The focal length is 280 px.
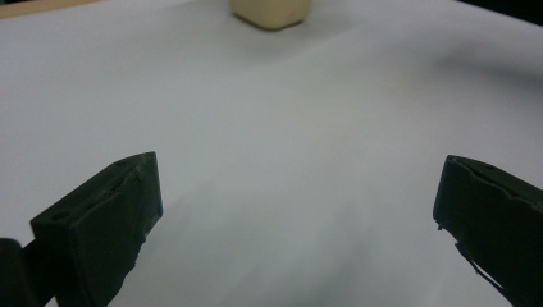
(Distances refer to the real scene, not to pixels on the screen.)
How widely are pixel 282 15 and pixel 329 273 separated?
27.7 cm

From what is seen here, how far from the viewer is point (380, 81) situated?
0.898 feet

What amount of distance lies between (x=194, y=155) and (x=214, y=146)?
15mm

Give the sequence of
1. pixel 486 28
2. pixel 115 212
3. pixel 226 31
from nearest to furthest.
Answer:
pixel 115 212 < pixel 226 31 < pixel 486 28

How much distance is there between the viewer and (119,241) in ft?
0.220

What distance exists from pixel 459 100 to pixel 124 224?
0.300 m

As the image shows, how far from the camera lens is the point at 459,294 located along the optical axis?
5.55 inches

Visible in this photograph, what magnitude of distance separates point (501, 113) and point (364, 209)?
194 mm

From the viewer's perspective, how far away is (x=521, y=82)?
0.301 meters

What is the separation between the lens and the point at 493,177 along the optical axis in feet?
0.232

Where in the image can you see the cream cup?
(269,12)

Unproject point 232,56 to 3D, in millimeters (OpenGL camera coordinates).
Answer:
(-39, 97, -278)

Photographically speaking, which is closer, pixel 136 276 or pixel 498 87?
pixel 136 276

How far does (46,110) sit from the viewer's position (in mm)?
200

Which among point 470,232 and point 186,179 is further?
point 186,179

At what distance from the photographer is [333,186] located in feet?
0.590

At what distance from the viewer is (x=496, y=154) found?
217 millimetres

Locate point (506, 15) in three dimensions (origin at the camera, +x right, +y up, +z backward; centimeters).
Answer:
(38.2, 22.5, -45.0)
